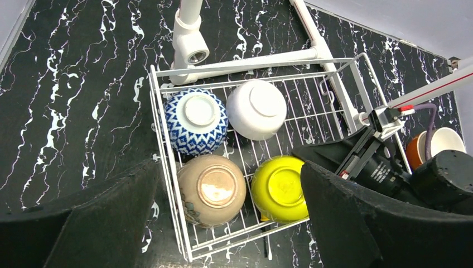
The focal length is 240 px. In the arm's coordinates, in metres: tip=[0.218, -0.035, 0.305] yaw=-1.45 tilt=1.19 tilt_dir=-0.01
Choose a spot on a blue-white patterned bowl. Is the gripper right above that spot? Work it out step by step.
Blue-white patterned bowl: pixel (194, 108)
Spot straight below the gripper: (183, 189)
Offset right in the image ≈ 0.007 m
Offset up in the image ≈ 0.118 m
Image right, in the arm's axes = (cos(yaw), sin(yaw)) = (cos(-1.45), sin(-1.45)) = (0.121, -0.993)
Image up, in the arm's axes = (-sin(yaw), cos(yaw)) = (0.993, 0.121)
Move = offset right · image right + offset up · image up = 0.007 · (0.121, -0.993) + 0.118 · (0.993, 0.121) = (0.118, 0.007) m
Target = tip + move = (0.218, -0.035) + (0.118, 0.007) = (0.336, -0.028) m
Length of the move = √(0.118² + 0.007²) = 0.118 m
Lined up (within 0.02 m)? 0.118 ≥ 0.02, so no
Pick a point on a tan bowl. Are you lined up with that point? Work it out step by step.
Tan bowl: pixel (211, 178)
Spot straight below the gripper: (183, 189)
Offset right in the image ≈ 0.035 m
Offset up in the image ≈ 0.015 m
Image right, in the arm's axes = (cos(yaw), sin(yaw)) = (cos(-1.45), sin(-1.45)) = (0.121, -0.993)
Image up, in the arm's axes = (-sin(yaw), cos(yaw)) = (0.993, 0.121)
Move = offset right · image right + offset up · image up = 0.035 · (0.121, -0.993) + 0.015 · (0.993, 0.121) = (0.019, -0.033) m
Target = tip + move = (0.218, -0.035) + (0.019, -0.033) = (0.237, -0.068) m
Length of the move = √(0.019² + (-0.033)²) = 0.038 m
Lined up (within 0.02 m)? 0.038 ≥ 0.02, so no
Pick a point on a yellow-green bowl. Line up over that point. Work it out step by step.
Yellow-green bowl: pixel (276, 188)
Spot straight below the gripper: (183, 189)
Offset right in the image ≈ 0.141 m
Offset up in the image ≈ 0.005 m
Image right, in the arm's axes = (cos(yaw), sin(yaw)) = (cos(-1.45), sin(-1.45)) = (0.121, -0.993)
Image up, in the arm's axes = (-sin(yaw), cos(yaw)) = (0.993, 0.121)
Move = offset right · image right + offset up · image up = 0.141 · (0.121, -0.993) + 0.005 · (0.993, 0.121) = (0.022, -0.139) m
Target = tip + move = (0.218, -0.035) + (0.022, -0.139) = (0.240, -0.174) m
Length of the move = √(0.022² + (-0.139)²) = 0.141 m
Lined up to begin with (within 0.02 m)? 0.141 ≥ 0.02, so no
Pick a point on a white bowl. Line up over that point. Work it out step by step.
White bowl: pixel (256, 108)
Spot straight below the gripper: (183, 189)
Offset right in the image ≈ 0.110 m
Offset up in the image ≈ 0.133 m
Image right, in the arm's axes = (cos(yaw), sin(yaw)) = (cos(-1.45), sin(-1.45)) = (0.121, -0.993)
Image up, in the arm's axes = (-sin(yaw), cos(yaw)) = (0.993, 0.121)
Move = offset right · image right + offset up · image up = 0.110 · (0.121, -0.993) + 0.133 · (0.993, 0.121) = (0.145, -0.093) m
Target = tip + move = (0.218, -0.035) + (0.145, -0.093) = (0.363, -0.128) m
Length of the move = √(0.145² + (-0.093)²) = 0.172 m
Lined up to begin with (within 0.02 m)? 0.172 ≥ 0.02, so no
